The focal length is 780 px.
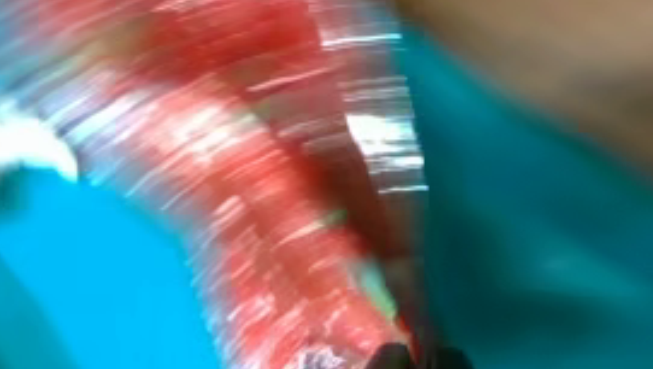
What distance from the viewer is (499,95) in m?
0.15

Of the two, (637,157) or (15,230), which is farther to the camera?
(15,230)

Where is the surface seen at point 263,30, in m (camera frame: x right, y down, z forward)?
(-0.012, -0.031, 0.156)

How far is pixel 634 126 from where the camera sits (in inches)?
5.39

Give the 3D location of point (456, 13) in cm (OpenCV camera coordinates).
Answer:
(2.6, -3.4, 15.2)

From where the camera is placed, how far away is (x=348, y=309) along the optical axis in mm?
140

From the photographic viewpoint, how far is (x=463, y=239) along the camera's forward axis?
5.70 inches

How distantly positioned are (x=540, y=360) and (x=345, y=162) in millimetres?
50

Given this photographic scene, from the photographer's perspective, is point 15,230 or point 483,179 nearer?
point 483,179

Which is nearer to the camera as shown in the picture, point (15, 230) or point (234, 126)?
point (234, 126)

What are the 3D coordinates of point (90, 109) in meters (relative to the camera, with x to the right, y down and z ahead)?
(-0.049, -0.016, 0.170)

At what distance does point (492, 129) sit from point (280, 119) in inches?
1.60

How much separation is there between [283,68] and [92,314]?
0.07 meters

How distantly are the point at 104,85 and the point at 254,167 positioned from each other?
1.59 inches

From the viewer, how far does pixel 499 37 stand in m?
0.15

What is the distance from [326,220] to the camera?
0.14m

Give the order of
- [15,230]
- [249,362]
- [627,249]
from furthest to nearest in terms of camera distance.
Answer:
1. [15,230]
2. [249,362]
3. [627,249]

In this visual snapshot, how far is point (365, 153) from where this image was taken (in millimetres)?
148

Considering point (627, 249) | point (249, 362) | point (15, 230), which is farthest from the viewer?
point (15, 230)

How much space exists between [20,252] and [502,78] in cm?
11.5

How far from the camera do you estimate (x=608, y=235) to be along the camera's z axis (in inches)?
5.31

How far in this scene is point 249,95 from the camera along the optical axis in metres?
0.15
